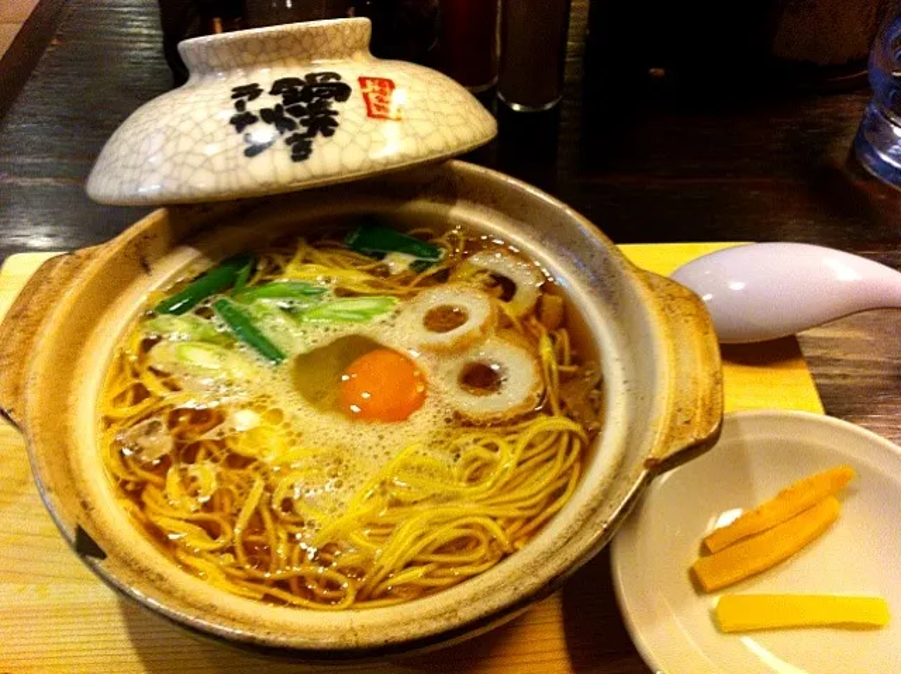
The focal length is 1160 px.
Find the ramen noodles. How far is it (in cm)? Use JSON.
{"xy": [349, 415], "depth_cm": 42.5}
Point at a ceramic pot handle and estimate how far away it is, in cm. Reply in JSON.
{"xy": [687, 376], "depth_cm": 37.6}
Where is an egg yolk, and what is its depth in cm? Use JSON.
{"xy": [382, 387], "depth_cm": 43.1}
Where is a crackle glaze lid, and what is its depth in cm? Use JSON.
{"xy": [285, 120], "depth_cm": 41.9}
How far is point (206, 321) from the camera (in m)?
0.452
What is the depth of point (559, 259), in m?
0.455
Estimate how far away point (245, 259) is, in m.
0.474
